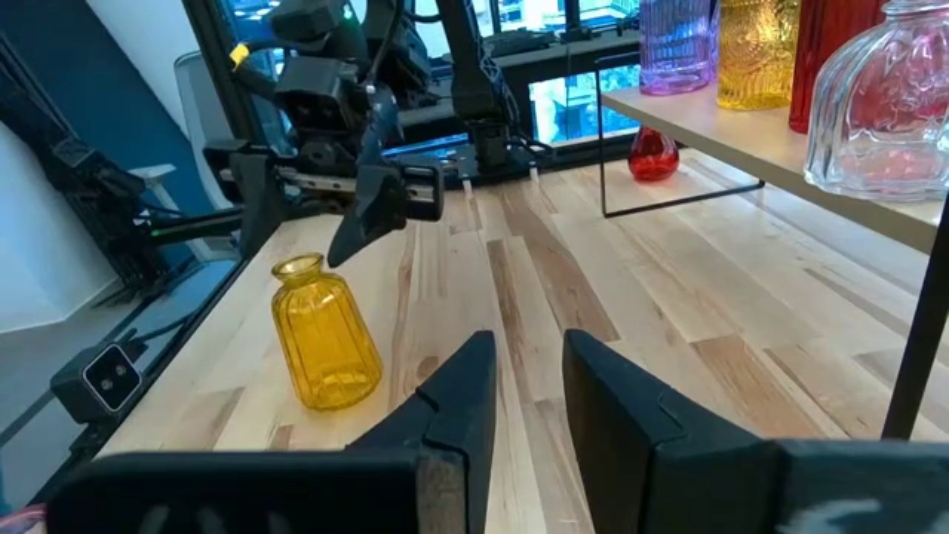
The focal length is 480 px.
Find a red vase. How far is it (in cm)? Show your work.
Location: (654, 153)
Opposite edges: (632, 148), (676, 170)
Apparent span = √((676 − 632)² + (170 − 148)²) = 49 px
Physical span ≈ 6.7 cm
Distance from the camera = focal length × physical span ÷ apparent span = 480 × 6.7 ÷ 49 = 65.6 cm
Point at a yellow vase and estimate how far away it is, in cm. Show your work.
Location: (334, 362)
Opposite edges: (298, 256), (348, 406)
Apparent span = √((348 − 298)² + (406 − 256)²) = 158 px
Physical span ≈ 11.5 cm
Distance from the camera = focal length × physical span ÷ apparent span = 480 × 11.5 ÷ 158 = 34.9 cm
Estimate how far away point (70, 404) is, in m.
0.364
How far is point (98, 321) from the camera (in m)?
2.575
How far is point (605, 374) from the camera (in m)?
0.081
